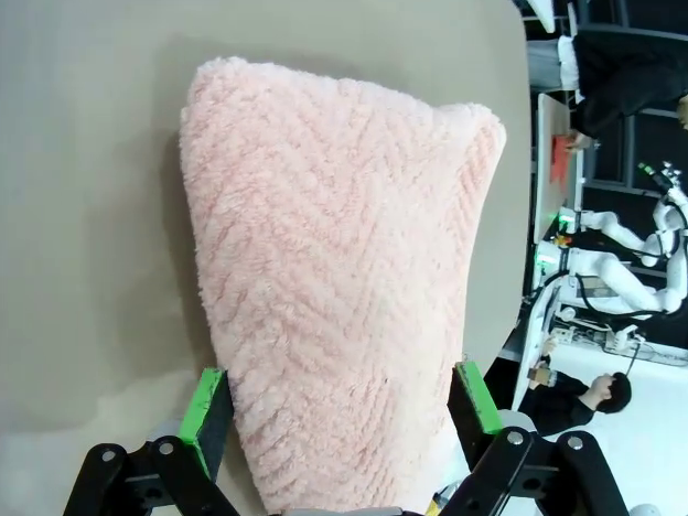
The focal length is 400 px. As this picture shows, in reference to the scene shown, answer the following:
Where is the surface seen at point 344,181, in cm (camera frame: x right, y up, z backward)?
(0.0, 2.7, -14.1)

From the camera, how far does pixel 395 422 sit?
173 mm

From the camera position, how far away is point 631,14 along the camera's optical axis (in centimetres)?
255.6

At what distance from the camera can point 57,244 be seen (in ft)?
0.342

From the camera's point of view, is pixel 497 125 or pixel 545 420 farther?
pixel 545 420

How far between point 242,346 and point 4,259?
0.085m

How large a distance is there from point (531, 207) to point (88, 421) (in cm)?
161.7

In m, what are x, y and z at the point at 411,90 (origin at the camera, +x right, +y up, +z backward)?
(0.049, 0.121, -0.270)

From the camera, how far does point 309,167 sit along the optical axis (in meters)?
0.131

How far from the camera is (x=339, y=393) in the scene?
0.152 meters

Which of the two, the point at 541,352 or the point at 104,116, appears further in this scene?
the point at 541,352

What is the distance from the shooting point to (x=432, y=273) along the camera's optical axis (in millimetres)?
185

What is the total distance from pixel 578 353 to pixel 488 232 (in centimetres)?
422.5

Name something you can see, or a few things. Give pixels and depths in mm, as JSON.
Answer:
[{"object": "towel", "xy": [333, 280], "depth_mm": 142}]

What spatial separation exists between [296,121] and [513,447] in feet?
0.381

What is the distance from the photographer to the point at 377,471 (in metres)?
0.169

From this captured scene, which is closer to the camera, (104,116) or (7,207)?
(7,207)

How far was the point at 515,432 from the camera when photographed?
0.314 feet
